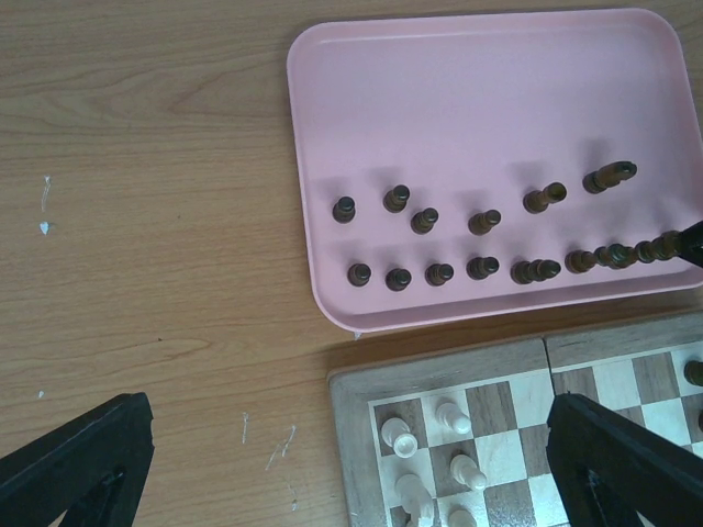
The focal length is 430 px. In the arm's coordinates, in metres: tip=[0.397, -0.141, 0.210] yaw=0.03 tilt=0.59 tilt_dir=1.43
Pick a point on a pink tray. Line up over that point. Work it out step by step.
Pink tray: pixel (469, 110)
Spot straight below the gripper: (318, 360)
Offset right in the image: about 0.110 m
Offset up in the image: about 0.181 m
Image right, in the arm's axes = (cos(yaw), sin(yaw)) = (cos(0.03), sin(0.03)) = (1.000, 0.030)
Image up, in the arm's axes = (-sin(yaw), cos(yaw)) = (-0.030, 1.000)
Move = offset right * image right + offset up * image up = 0.110 * (1.000, 0.030) + 0.181 * (-0.030, 1.000) = (0.105, 0.184) m
New position = tip + move = (0.397, -0.141) + (0.105, 0.184) = (0.502, 0.043) m
Length of the move = sqrt(0.105^2 + 0.184^2) = 0.212 m
Lined up already (within 0.02 m)? 0.212 >= 0.02, so no
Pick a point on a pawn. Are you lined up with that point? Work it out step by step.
Pawn: pixel (425, 219)
Spot straight below the gripper: (318, 360)
Offset right in the image: about 0.068 m
Offset up in the image: about 0.092 m
Image right, in the arm's axes = (cos(yaw), sin(yaw)) = (cos(0.03), sin(0.03)) = (1.000, 0.030)
Image up, in the arm's axes = (-sin(yaw), cos(yaw)) = (-0.030, 1.000)
Move = offset right * image right + offset up * image up = 0.068 * (1.000, 0.030) + 0.092 * (-0.030, 1.000) = (0.065, 0.094) m
New position = tip + move = (0.397, -0.141) + (0.065, 0.094) = (0.462, -0.047) m
Length of the move = sqrt(0.065^2 + 0.094^2) = 0.114 m
Lined up (within 0.02 m)? 0.114 >= 0.02, so no
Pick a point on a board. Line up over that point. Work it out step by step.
Board: pixel (633, 378)
Spot straight below the gripper: (318, 360)
Offset right in the image: about 0.208 m
Offset up in the image: about -0.013 m
Image right, in the arm's axes = (cos(yaw), sin(yaw)) = (cos(0.03), sin(0.03)) = (1.000, 0.030)
Image up, in the arm's axes = (-sin(yaw), cos(yaw)) = (-0.030, 1.000)
Move = offset right * image right + offset up * image up = 0.208 * (1.000, 0.030) + (-0.013) * (-0.030, 1.000) = (0.208, -0.007) m
New position = tip + move = (0.397, -0.141) + (0.208, -0.007) = (0.605, -0.148) m
Length of the move = sqrt(0.208^2 + (-0.007)^2) = 0.208 m
Lined up already (within 0.02 m)? 0.208 >= 0.02, so no
